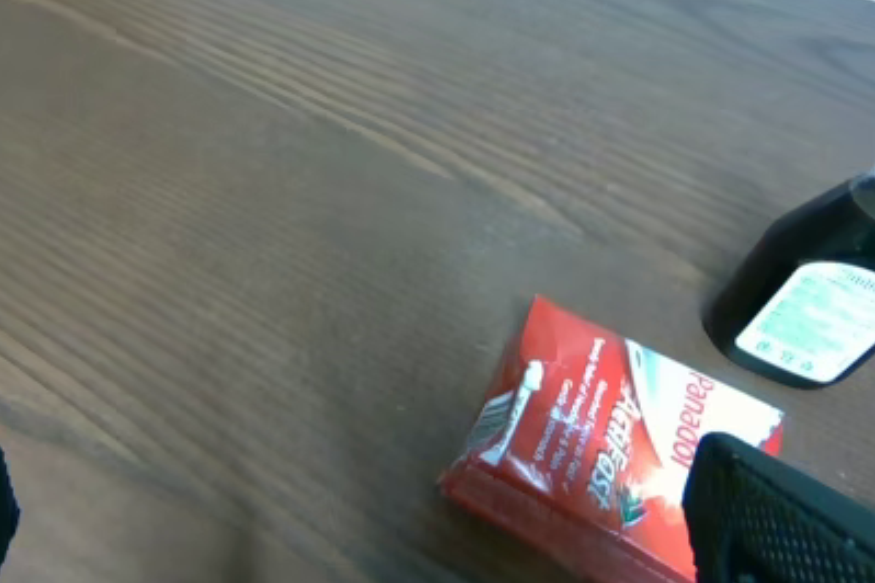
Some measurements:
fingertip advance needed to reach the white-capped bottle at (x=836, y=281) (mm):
130
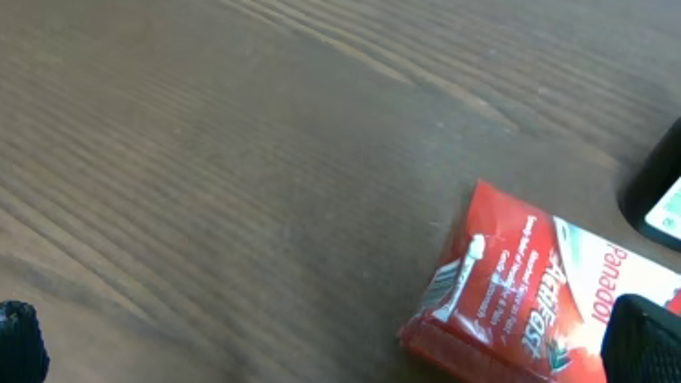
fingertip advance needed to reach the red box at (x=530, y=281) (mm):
97
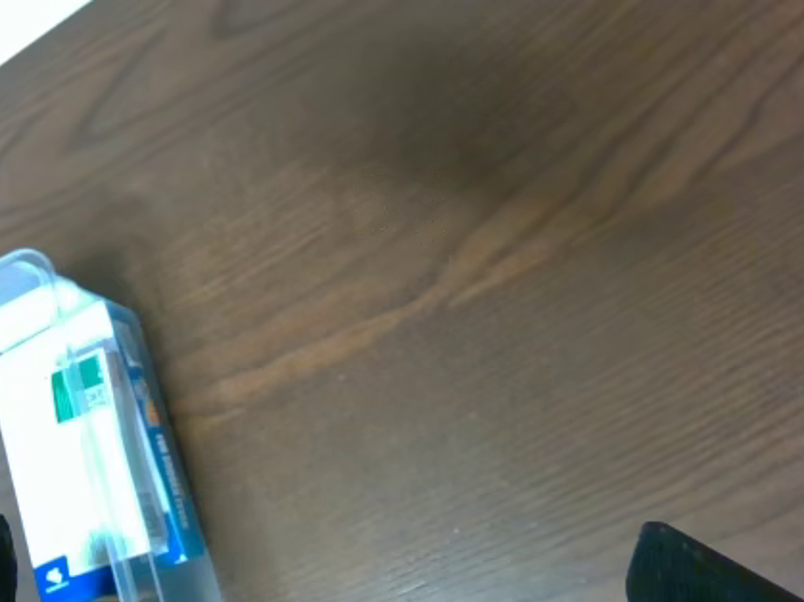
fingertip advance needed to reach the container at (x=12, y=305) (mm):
274
